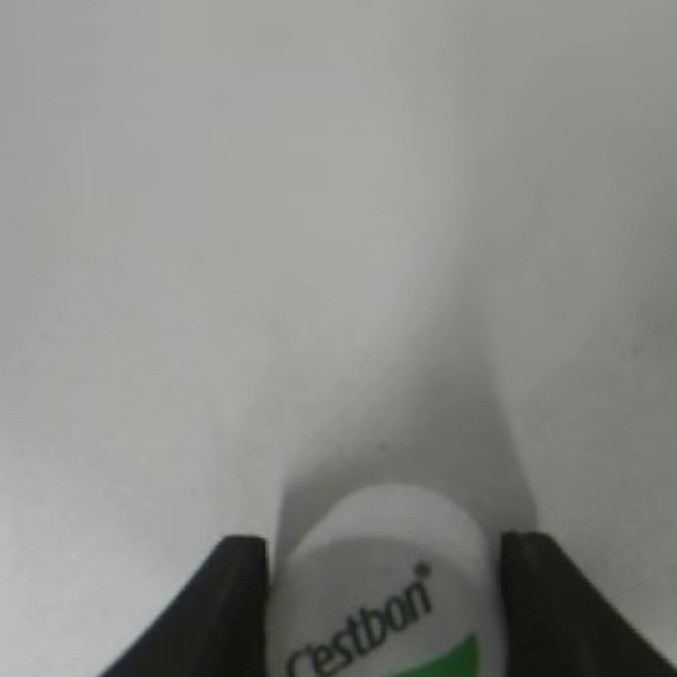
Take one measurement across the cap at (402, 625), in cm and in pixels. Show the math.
Physical size ≈ 2.8 cm
Edge pixels: (268, 625), (503, 625)
Size in pixels = 503 − 268 = 235 px
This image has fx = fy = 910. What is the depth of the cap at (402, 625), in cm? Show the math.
Depth = focal length × physical size ÷ size in pixels = 910 × 2.8 ÷ 235 = 10.8 cm
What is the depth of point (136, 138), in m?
0.111
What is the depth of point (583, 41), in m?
0.101
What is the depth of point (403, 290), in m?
0.111
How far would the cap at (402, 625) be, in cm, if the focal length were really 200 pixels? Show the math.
Depth = focal length × physical size ÷ size in pixels = 200 × 2.8 ÷ 235 = 2.4 cm
